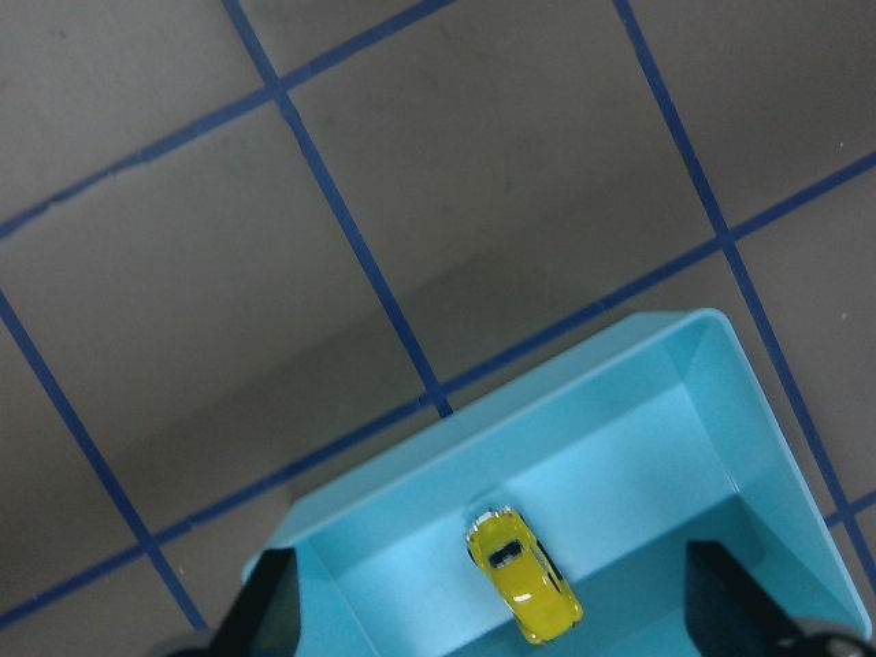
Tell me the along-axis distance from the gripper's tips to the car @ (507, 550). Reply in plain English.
Moving straight along its axis, the tool tip reaches the level of the car @ (507, 550) after 10.8 inches.
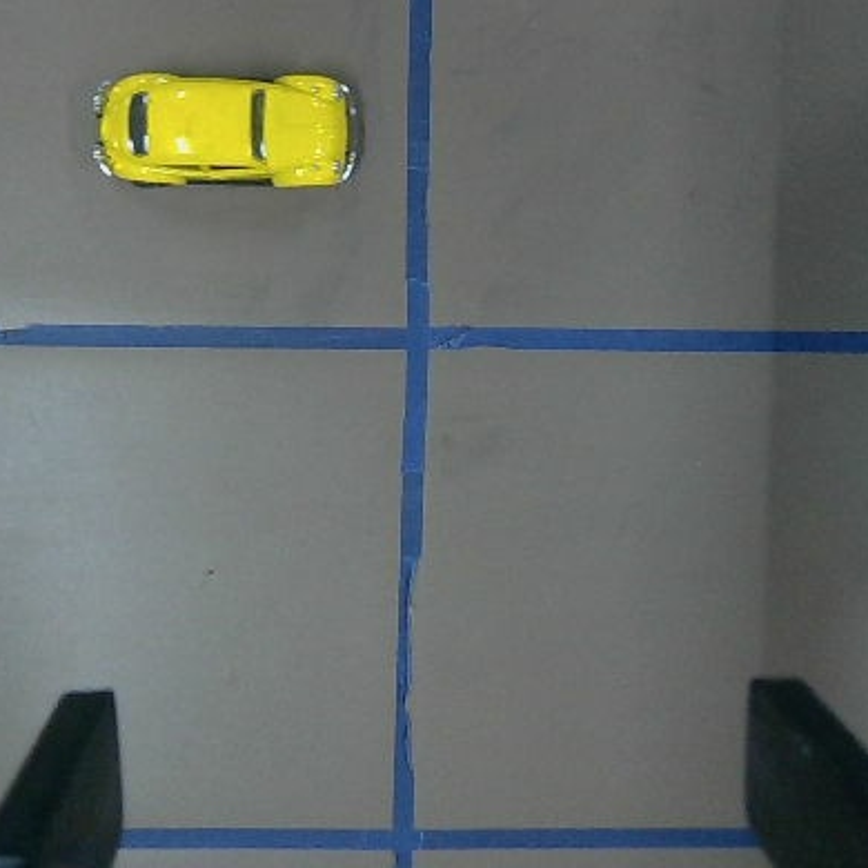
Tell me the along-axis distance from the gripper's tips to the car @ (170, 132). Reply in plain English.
Moving straight along its axis, the tool tip reaches the level of the car @ (170, 132) after 11.2 inches.
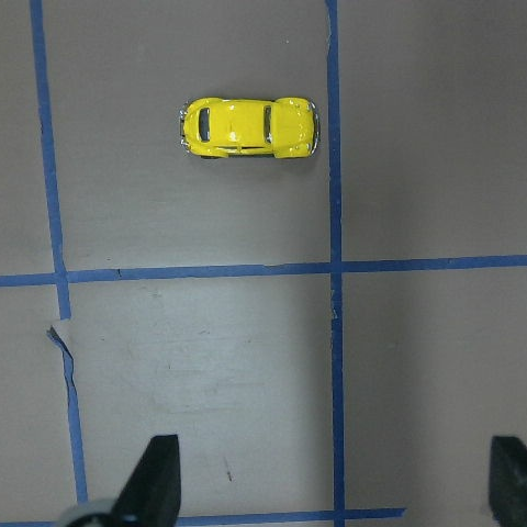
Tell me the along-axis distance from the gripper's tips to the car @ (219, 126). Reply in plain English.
Moving straight along its axis, the tool tip reaches the level of the car @ (219, 126) after 10.0 inches.
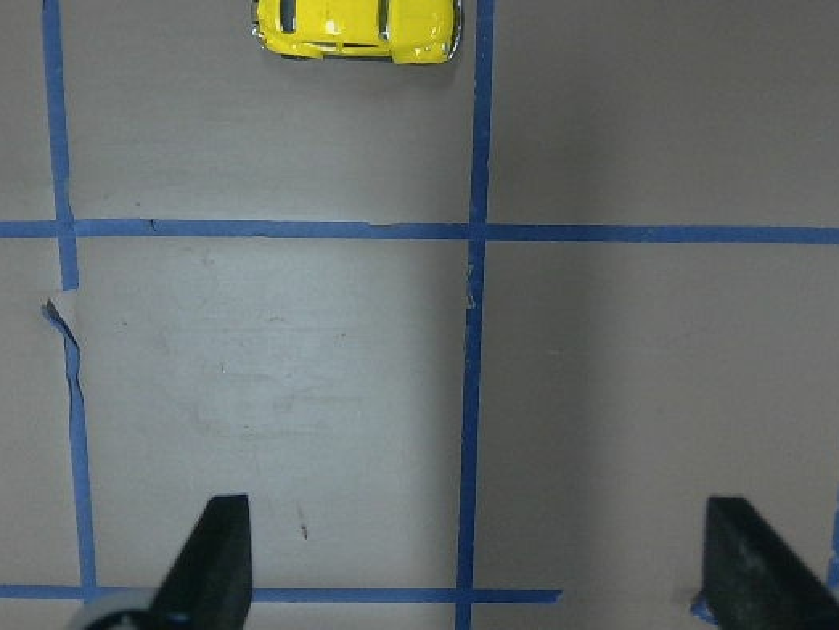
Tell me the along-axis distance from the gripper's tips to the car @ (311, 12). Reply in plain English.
Moving straight along its axis, the tool tip reaches the level of the car @ (311, 12) after 9.5 inches.
